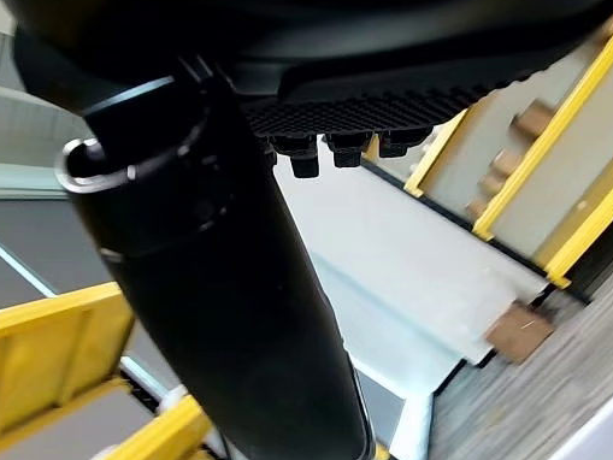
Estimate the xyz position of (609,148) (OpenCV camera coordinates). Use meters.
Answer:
(1.377, -0.367, 1.681)

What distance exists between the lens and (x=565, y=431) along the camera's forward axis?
3.474 feet

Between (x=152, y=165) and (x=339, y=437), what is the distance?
0.251 ft

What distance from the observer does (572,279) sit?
1.596 metres

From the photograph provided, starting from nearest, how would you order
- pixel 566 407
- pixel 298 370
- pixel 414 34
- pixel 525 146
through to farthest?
pixel 414 34 < pixel 298 370 < pixel 566 407 < pixel 525 146

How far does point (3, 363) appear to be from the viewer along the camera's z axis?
72.0 cm

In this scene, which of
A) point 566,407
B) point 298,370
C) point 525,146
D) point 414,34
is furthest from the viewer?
point 525,146

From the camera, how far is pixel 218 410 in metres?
0.082

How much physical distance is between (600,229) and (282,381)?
5.736 ft

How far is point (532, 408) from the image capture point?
4.220ft

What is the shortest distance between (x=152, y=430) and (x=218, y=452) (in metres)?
0.429

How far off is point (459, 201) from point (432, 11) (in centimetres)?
205.8

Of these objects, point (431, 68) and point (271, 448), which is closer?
point (431, 68)

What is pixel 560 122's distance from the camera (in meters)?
1.482

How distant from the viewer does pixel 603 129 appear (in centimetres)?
168.3

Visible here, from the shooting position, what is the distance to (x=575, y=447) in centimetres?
39.0

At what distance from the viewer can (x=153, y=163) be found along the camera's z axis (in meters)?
0.062

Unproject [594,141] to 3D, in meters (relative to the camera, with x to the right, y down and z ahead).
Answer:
(1.317, -0.403, 1.701)

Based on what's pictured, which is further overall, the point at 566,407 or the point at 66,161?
the point at 566,407

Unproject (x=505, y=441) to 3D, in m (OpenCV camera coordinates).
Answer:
(0.750, 0.800, 1.307)

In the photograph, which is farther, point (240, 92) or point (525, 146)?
point (525, 146)

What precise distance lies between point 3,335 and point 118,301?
9.57 inches
